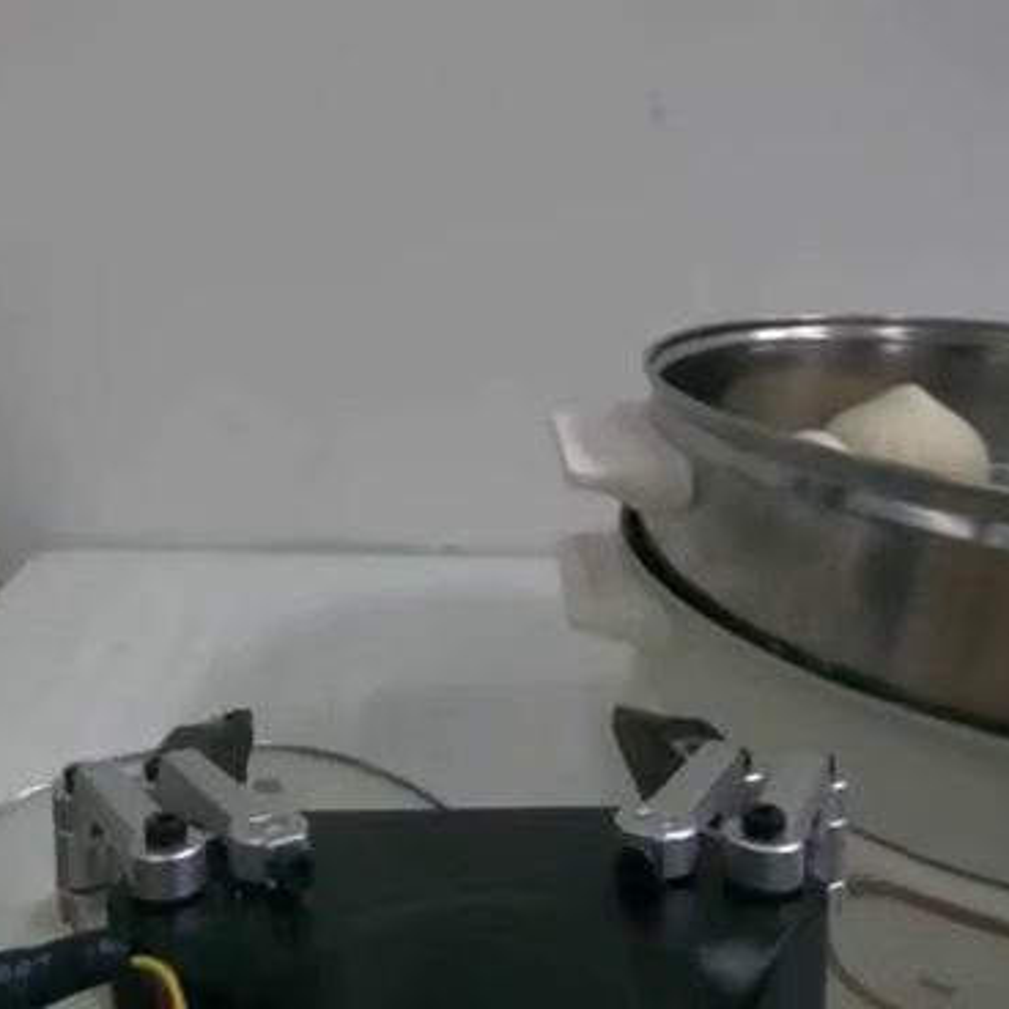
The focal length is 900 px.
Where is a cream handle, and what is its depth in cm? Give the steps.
Location: (621, 462)
Endpoints: (560, 456), (684, 456)
Size in the image = 684 - 560 = 124 px
Real size ~ 4.5 cm
Depth = focal length * real size / size in the image = 900 * 4.5 / 124 = 32.7 cm
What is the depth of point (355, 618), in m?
0.621
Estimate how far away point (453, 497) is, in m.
0.702
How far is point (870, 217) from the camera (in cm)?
61.2
